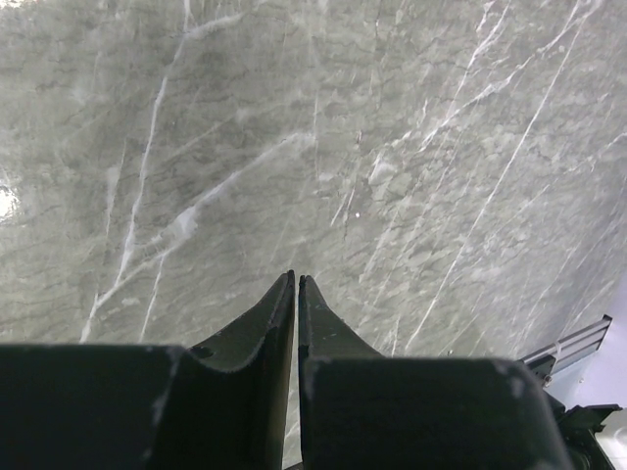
camera to pixel (531, 174) distance pls
Report lengths in cm. Leave out the unit. -> 37.2
Find the distance between pixel (545, 100) and the camera. Report lengths in cm. Leave out the unit. -> 33.6
What's the camera depth reading for pixel (246, 190), in cm? Leave out the unit. -> 22.5
Checking: how far is pixel (198, 24) from my camera right now, in cm? Leave out the unit. -> 17.9
How much more remote from the camera is pixel (373, 107) than pixel (125, 62), in cm? Leave out the unit. -> 7.7
